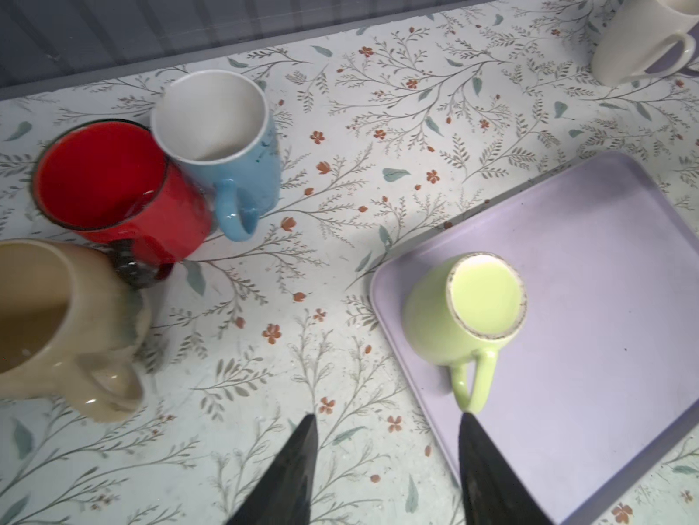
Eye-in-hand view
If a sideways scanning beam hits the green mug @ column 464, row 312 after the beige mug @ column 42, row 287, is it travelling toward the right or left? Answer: right
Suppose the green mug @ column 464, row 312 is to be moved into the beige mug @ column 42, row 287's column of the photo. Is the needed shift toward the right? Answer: no
